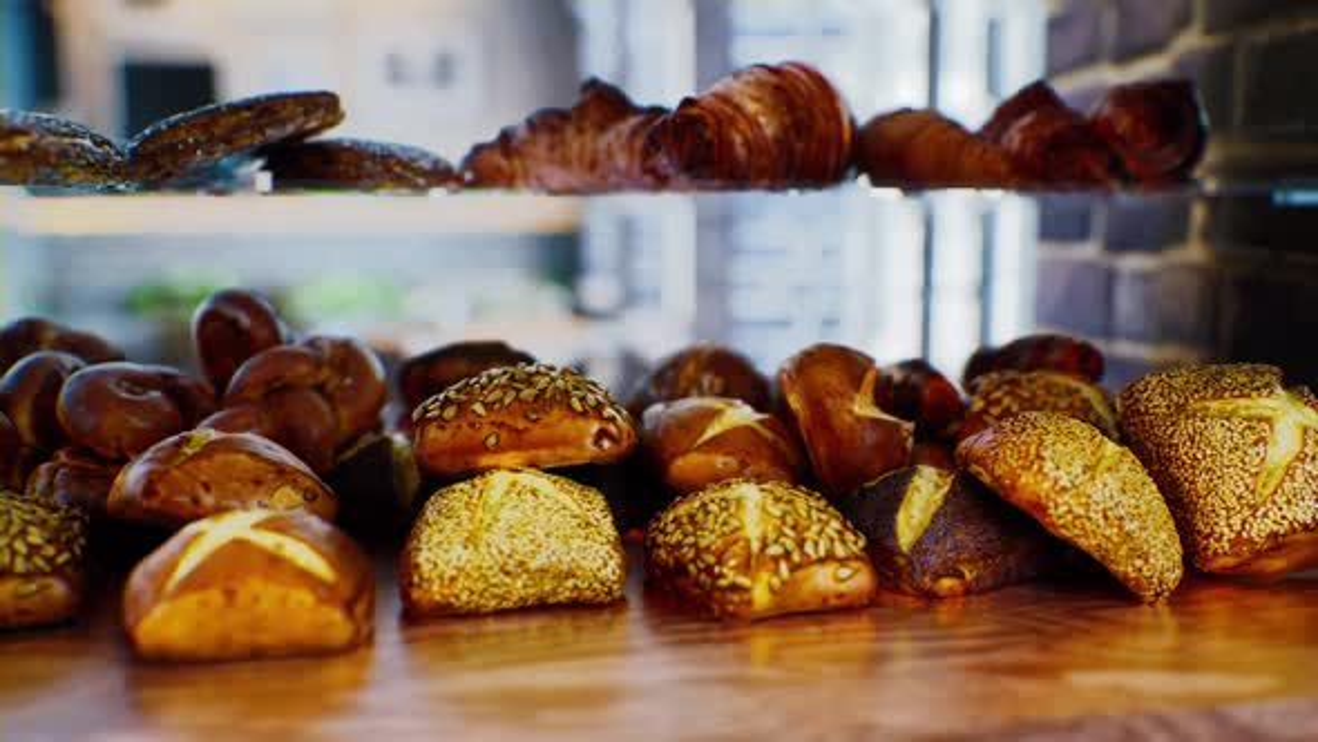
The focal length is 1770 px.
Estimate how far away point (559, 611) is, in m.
0.744
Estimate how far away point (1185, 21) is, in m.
1.075
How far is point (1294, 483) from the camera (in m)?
0.754
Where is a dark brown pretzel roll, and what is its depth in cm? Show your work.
Position in the image: (215, 479)
Edge pixels: (115, 483), (322, 481)
Size in pixels = √((322 - 115)² + (483 - 481)²) = 207 px
Real size ≈ 8.6 cm
Depth = focal length × real size / size in pixels = 1770 × 8.6 / 207 = 73.5 cm
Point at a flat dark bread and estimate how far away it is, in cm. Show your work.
Position in the image: (228, 132)
Edge pixels: (128, 159), (338, 101)
Size in pixels = √((338 - 128)² + (159 - 101)²) = 218 px
Real size ≈ 9.9 cm
Depth = focal length × real size / size in pixels = 1770 × 9.9 / 218 = 80.4 cm
